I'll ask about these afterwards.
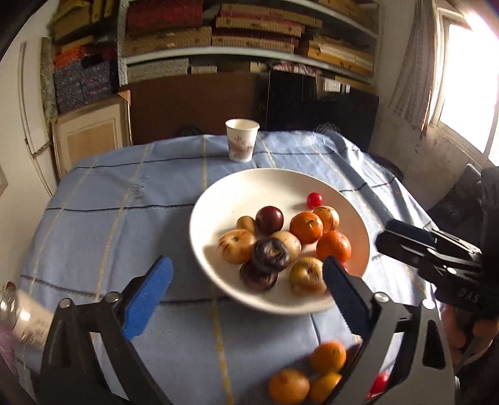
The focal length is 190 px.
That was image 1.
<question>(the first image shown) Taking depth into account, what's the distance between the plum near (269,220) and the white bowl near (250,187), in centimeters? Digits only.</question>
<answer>9.8</answer>
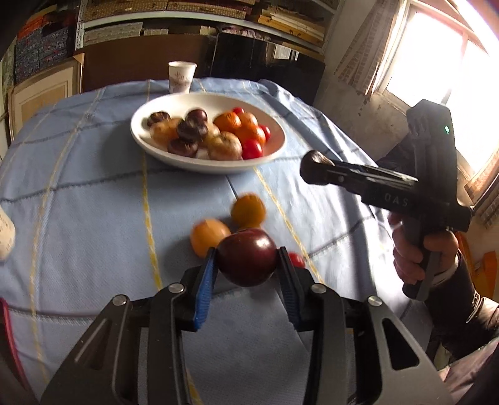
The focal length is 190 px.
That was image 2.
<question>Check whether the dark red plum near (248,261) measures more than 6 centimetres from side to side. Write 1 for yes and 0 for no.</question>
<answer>0</answer>
